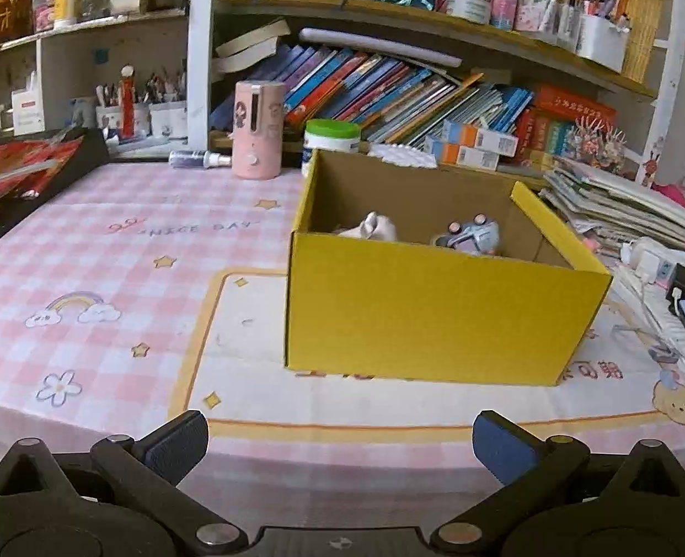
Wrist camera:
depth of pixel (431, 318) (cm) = 29
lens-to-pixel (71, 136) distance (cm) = 64
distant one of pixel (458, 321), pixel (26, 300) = pixel (26, 300)
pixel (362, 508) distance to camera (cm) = 26
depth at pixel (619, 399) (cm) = 33
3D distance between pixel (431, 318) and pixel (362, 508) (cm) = 14
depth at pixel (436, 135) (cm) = 79
